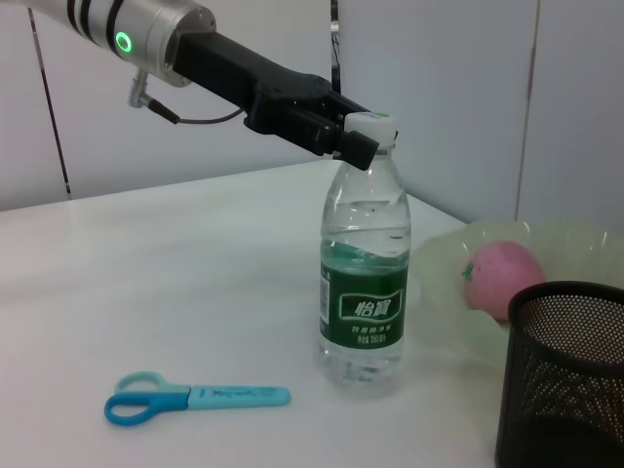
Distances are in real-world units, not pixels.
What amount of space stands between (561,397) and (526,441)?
0.131 feet

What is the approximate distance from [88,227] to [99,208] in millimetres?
67

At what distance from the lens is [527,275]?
1.540ft

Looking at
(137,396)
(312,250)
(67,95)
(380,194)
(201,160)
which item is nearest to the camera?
(380,194)

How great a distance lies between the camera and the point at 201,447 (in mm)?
371

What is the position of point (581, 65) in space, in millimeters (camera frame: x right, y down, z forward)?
(224, -144, 507)

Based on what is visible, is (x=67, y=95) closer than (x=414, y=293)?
No

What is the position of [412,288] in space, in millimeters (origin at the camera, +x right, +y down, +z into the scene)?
(89, 50, 556)

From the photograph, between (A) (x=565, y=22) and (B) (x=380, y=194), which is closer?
(B) (x=380, y=194)

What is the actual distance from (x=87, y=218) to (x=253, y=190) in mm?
219

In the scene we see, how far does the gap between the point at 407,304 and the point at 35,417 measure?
30.4cm

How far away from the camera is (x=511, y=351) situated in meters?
0.314

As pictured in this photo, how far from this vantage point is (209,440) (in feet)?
1.236

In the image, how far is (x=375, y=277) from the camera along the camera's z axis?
36.7cm

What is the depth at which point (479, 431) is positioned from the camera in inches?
14.93

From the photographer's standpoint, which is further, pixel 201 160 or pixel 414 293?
pixel 201 160

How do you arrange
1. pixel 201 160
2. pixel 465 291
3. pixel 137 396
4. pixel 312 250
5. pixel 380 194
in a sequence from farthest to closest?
1. pixel 201 160
2. pixel 312 250
3. pixel 465 291
4. pixel 137 396
5. pixel 380 194

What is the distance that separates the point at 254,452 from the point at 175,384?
0.094 meters

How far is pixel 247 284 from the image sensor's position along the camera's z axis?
572mm

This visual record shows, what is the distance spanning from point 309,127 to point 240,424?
0.650ft

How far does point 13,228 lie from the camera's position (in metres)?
0.716

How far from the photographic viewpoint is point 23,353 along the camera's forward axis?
18.55 inches

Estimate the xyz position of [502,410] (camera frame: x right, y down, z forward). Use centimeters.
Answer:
(10.4, 9.9, 33.6)
